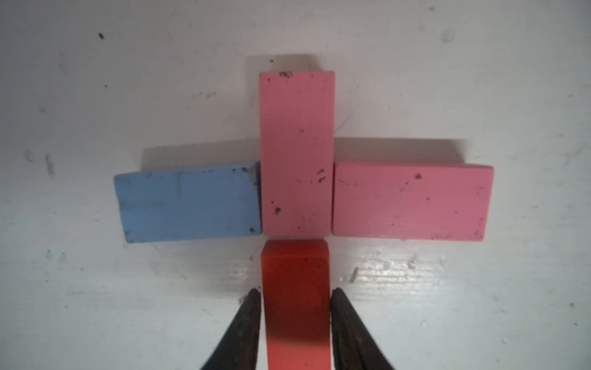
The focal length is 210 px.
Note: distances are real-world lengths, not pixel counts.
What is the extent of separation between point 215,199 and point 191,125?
0.04 metres

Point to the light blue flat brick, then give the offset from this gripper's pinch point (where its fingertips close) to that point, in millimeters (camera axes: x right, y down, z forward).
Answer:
[188,203], offset (-44, -42, -10)

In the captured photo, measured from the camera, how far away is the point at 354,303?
10.5 cm

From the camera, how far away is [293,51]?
0.283ft

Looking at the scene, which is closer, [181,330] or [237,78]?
[237,78]

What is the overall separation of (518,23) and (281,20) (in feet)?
0.30

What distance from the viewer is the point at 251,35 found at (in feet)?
0.28

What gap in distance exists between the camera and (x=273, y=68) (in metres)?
0.09

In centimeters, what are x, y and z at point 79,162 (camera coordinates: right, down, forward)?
(-10.2, -0.8, 9.9)

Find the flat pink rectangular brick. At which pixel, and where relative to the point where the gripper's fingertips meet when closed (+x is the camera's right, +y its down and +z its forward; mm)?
(295, 151), offset (1, -61, -16)

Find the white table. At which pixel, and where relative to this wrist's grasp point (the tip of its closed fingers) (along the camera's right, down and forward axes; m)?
[447,304], offset (0.076, 0.006, 0.007)

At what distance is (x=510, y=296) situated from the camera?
0.327 feet

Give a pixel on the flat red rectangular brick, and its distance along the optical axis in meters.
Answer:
(295, 266), 0.085 meters

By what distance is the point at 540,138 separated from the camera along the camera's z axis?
0.285 feet

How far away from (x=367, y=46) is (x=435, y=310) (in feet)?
0.40

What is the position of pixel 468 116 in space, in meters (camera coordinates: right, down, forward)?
(0.073, -0.025, 0.087)

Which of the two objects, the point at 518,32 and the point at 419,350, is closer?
the point at 518,32

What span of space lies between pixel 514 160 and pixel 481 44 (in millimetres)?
48

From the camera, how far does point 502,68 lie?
0.08 m

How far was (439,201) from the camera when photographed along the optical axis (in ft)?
0.26
